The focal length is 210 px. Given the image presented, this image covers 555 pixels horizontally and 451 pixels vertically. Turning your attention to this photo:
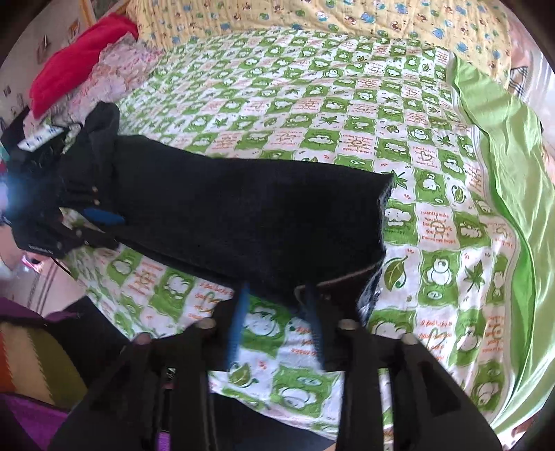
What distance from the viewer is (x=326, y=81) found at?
1.016 ft

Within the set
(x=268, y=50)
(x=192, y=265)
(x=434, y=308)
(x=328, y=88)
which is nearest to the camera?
(x=434, y=308)

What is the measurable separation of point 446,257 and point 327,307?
0.119 metres

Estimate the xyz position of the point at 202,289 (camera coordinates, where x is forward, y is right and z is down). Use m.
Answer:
(0.153, -0.056, 0.046)

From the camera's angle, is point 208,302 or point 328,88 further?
point 328,88

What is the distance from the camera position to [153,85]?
0.436 m

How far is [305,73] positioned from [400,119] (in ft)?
0.772

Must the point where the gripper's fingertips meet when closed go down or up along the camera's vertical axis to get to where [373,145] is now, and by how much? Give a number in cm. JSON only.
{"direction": "up", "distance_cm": 12.9}

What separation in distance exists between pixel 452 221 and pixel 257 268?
176 mm

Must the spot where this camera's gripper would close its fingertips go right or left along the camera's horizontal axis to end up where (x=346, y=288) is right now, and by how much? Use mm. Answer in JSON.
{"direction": "right", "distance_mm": 38}

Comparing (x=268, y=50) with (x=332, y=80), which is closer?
(x=332, y=80)

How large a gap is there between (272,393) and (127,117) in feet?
1.954

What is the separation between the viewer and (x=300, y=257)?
0.134 metres

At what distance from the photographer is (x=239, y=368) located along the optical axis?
12.1 centimetres

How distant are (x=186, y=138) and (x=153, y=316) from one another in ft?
0.835

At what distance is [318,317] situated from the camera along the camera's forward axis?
0.274ft

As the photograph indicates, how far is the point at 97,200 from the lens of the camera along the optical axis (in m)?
0.192

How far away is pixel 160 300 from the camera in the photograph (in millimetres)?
155

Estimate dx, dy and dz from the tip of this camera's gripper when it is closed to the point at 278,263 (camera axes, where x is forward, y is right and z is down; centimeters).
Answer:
(0.9, 0.1, -1.4)

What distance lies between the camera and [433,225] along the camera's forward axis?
14.6cm

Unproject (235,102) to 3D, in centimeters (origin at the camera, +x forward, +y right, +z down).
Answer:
(31.1, -6.8, -21.4)

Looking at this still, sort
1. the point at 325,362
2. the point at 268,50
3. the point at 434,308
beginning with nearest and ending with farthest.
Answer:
the point at 325,362, the point at 434,308, the point at 268,50

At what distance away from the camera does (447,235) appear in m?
0.138

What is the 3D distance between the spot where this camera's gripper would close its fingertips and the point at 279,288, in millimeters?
6

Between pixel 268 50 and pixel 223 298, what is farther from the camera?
pixel 268 50

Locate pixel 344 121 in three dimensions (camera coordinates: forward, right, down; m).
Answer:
(0.242, 0.090, -0.139)

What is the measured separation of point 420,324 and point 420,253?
0.054 metres
